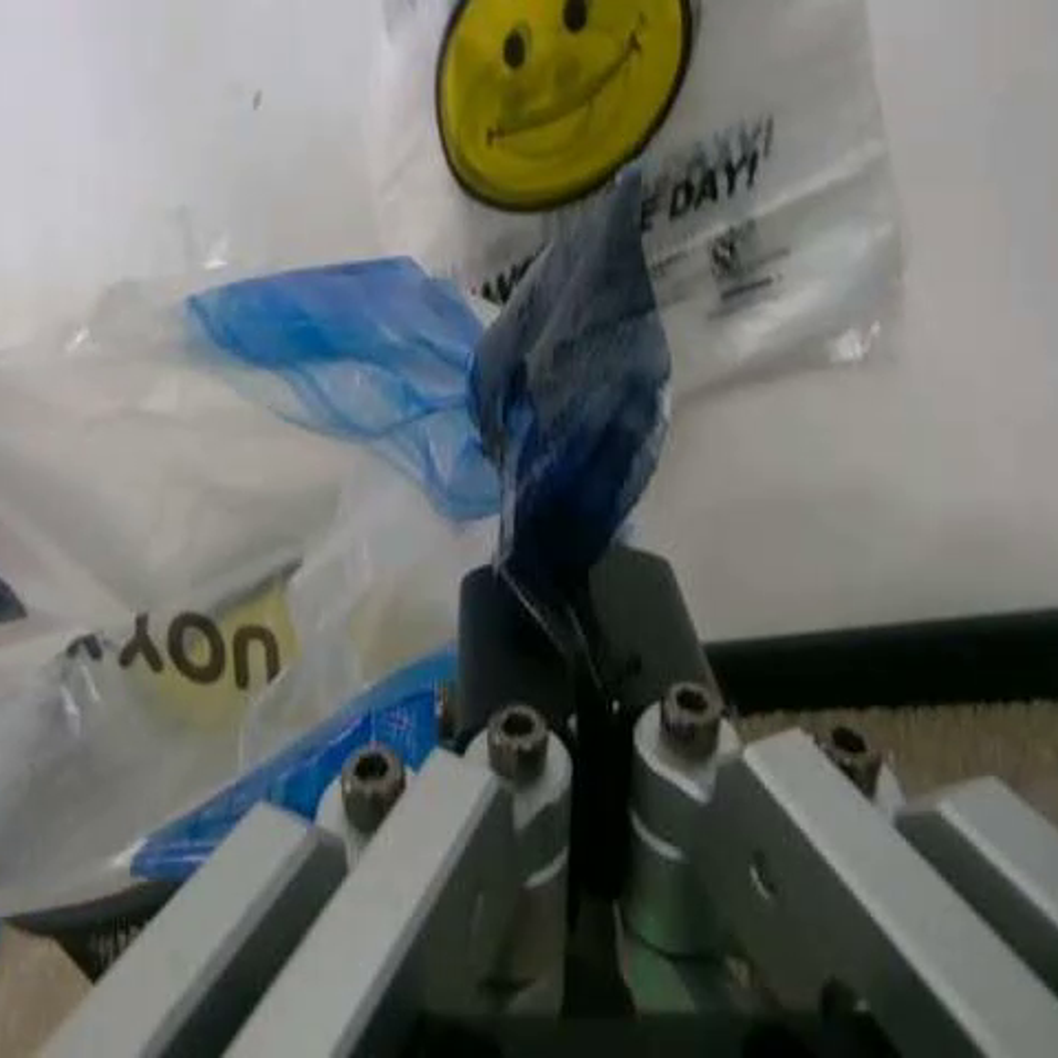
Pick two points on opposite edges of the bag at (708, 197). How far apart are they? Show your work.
Real size ≈ 33.2 cm
Opposite edges: (375, 197), (893, 197)
Size in the image = 893 − 375 = 518 px
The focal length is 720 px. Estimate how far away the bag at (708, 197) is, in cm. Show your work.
Distance from the camera = focal length × real size / size in the image = 720 × 33.2 / 518 = 46.1 cm
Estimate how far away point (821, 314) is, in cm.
44.1
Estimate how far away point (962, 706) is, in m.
0.486
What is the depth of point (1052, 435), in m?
0.417
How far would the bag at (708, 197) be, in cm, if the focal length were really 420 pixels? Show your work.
Distance from the camera = focal length × real size / size in the image = 420 × 33.2 / 518 = 26.9 cm
